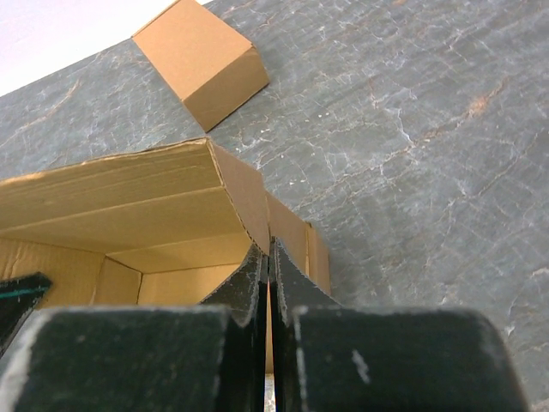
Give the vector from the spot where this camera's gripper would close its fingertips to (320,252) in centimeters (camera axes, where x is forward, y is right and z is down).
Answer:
(9.1, 3.6, 1.5)

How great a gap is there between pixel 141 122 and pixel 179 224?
0.274 m

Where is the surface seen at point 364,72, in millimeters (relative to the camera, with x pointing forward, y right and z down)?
(335, 92, -134)

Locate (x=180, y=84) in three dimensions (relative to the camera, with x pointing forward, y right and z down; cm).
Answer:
(34.2, -9.5, -12.5)

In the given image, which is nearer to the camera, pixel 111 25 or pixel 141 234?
pixel 141 234

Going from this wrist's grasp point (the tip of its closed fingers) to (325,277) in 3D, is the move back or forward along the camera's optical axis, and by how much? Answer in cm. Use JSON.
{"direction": "forward", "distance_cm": 9.2}

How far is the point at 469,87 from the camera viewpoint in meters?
0.286

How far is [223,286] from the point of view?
9.4 centimetres

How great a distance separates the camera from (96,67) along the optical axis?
536 millimetres

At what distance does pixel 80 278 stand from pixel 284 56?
31.0 centimetres

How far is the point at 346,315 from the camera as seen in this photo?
0.034 meters

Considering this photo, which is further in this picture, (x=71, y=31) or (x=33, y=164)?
(x=71, y=31)

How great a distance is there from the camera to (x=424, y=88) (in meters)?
0.301

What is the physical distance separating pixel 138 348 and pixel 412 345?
26 mm

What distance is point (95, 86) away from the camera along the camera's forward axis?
508mm

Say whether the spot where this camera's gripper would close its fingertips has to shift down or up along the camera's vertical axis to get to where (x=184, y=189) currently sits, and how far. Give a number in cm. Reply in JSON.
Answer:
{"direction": "up", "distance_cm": 2.6}

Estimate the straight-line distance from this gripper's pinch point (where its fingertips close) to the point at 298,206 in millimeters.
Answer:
146

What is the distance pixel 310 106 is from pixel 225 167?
0.232 m

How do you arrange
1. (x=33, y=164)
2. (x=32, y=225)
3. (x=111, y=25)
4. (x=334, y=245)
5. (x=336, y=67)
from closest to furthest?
1. (x=32, y=225)
2. (x=334, y=245)
3. (x=336, y=67)
4. (x=33, y=164)
5. (x=111, y=25)

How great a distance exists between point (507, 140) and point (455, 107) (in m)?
0.050

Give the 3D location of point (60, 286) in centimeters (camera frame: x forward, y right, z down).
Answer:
(22.9, -14.7, 5.5)

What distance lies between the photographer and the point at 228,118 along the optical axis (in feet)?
1.221

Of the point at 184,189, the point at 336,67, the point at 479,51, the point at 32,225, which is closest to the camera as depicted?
the point at 184,189

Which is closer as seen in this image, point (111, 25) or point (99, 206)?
point (99, 206)

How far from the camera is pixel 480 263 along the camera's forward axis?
223 mm

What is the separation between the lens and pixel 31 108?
551 millimetres

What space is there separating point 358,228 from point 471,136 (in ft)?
0.386
